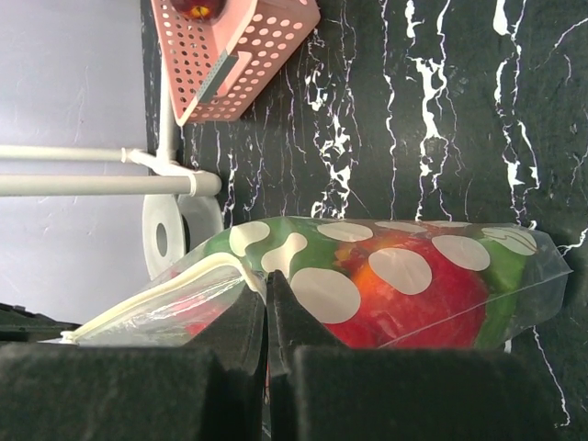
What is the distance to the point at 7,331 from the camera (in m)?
0.276

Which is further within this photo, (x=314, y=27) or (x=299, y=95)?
(x=299, y=95)

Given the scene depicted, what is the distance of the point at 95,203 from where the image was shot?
2.715 feet

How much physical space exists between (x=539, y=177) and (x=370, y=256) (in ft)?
0.468

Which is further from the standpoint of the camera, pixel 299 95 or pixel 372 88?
pixel 299 95

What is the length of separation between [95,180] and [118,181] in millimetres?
28

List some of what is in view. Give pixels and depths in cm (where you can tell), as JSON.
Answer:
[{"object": "white-spotted bag", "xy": [434, 285], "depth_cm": 18.0}, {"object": "zipper", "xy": [158, 296]}]

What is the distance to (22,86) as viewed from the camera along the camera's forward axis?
0.737 metres

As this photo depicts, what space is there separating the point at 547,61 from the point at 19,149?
821 millimetres

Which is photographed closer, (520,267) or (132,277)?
(520,267)

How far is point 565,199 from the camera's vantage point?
240 millimetres

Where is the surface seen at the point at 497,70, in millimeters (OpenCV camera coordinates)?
(132, -98, 265)

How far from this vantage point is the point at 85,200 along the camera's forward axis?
2.677 feet

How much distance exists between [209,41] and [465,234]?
479 millimetres

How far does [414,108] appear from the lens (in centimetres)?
31.7

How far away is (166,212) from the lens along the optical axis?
0.596 m

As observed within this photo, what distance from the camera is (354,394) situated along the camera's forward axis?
0.105 feet

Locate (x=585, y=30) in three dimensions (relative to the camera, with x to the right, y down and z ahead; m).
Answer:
(0.160, -0.104, 0.227)
